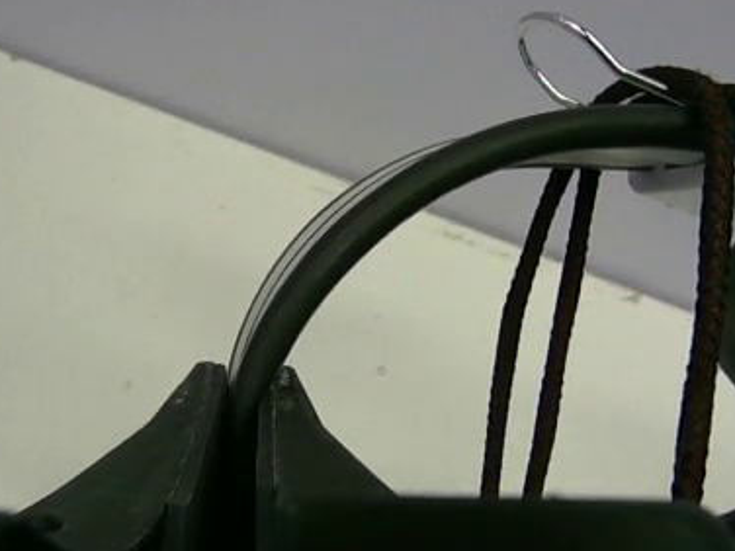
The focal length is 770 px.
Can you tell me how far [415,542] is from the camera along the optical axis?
0.034 meters

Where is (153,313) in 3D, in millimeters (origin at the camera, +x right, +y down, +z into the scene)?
(-153, 27, 531)

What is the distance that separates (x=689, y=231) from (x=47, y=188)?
1.602 ft

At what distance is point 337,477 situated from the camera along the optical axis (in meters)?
0.089

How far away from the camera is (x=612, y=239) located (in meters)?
0.632

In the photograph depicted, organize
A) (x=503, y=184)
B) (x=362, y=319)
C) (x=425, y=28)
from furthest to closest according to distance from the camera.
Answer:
1. (x=503, y=184)
2. (x=362, y=319)
3. (x=425, y=28)

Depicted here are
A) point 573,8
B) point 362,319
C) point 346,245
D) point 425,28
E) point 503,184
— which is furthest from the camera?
point 503,184

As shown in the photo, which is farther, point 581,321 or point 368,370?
point 581,321

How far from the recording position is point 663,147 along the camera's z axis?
13.7 cm

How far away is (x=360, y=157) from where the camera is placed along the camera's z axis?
0.629m

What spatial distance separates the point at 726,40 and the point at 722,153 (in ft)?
1.333

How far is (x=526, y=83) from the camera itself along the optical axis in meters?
0.542

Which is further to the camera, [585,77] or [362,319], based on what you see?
[362,319]

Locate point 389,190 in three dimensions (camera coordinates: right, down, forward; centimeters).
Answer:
(0.3, -1.4, 12.5)

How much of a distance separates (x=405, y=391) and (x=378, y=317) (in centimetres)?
6.2

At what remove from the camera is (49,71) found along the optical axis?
0.628 m

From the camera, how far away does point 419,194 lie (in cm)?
12.6

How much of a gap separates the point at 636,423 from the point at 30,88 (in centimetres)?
54.9

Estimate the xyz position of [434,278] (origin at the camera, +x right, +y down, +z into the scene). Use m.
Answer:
(0.051, 0.003, 0.616)

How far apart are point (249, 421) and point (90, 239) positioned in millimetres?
474

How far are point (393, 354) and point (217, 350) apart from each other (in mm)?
129

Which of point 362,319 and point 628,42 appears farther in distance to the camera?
point 362,319

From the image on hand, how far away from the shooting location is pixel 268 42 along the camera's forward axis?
0.564m
